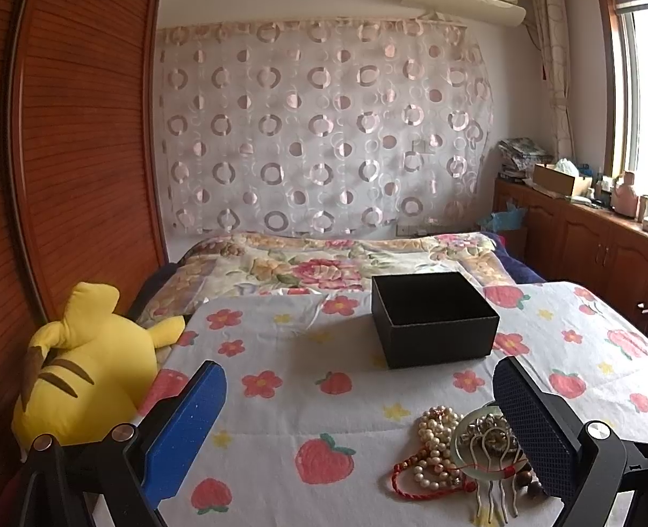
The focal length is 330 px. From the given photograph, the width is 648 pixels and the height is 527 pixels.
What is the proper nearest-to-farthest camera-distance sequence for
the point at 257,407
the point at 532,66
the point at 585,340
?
the point at 257,407 → the point at 585,340 → the point at 532,66

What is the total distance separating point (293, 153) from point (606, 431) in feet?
7.125

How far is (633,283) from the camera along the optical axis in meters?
0.975

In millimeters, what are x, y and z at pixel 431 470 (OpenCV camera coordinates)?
(82, 168, 219)

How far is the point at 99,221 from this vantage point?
841 mm

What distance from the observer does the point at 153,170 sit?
46.84 inches

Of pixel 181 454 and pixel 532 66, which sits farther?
pixel 532 66

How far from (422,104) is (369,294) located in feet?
6.255

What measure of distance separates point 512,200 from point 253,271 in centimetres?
177.1

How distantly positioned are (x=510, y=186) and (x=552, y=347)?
79.04 inches

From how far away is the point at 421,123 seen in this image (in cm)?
200.4

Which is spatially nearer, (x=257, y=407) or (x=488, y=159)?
(x=257, y=407)

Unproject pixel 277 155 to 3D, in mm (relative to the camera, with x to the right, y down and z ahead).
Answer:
(-313, -700, 2069)

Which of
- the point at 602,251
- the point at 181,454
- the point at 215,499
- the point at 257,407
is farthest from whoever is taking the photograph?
the point at 602,251

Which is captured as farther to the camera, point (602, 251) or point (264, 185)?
point (264, 185)

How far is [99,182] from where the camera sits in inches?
32.60

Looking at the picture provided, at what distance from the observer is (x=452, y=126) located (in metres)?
1.998

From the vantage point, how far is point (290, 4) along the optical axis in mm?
1685

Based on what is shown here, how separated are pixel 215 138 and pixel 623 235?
2.387 metres

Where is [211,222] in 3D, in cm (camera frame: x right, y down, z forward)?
(-78.5, -28.1, 220.6)

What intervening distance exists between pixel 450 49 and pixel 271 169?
149.2 centimetres

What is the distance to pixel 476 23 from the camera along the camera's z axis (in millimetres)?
1721

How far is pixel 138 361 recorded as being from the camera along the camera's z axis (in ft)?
1.889
